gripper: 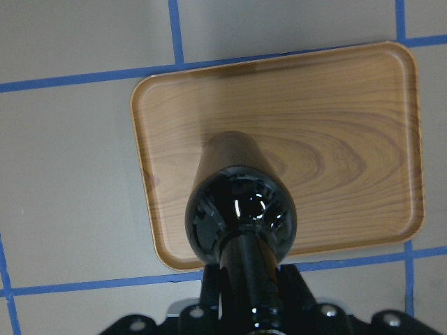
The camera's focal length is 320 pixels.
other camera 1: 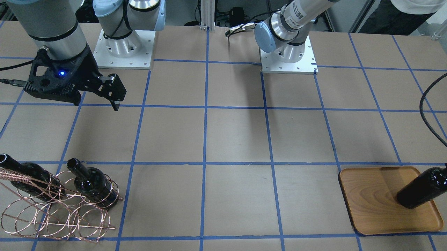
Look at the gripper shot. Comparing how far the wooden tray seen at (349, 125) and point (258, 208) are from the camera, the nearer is point (258, 208).
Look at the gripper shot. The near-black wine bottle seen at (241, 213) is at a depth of 18.1 centimeters.
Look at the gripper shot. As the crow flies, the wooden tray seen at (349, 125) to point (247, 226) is 23.7 centimeters.
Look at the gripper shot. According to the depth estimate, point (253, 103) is 35.9 centimeters from the camera.
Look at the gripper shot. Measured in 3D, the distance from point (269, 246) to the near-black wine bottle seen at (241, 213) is 2.4 centimeters.
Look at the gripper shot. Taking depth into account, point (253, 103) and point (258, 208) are 19.9 centimeters apart.
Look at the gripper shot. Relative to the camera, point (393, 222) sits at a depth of 37.5 centimeters.
